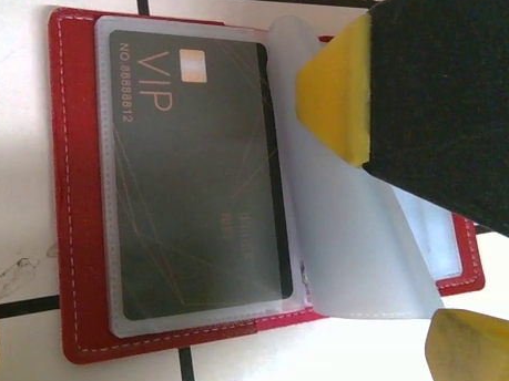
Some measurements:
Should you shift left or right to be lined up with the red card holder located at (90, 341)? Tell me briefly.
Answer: From what I can see, left.
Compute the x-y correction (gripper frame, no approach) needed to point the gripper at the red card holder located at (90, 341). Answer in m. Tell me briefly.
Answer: Move 0.033m to the left and 0.024m down.
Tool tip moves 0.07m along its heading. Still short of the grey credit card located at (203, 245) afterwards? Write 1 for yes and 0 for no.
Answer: 0
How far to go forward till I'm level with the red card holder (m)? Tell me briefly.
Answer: 0.018m.
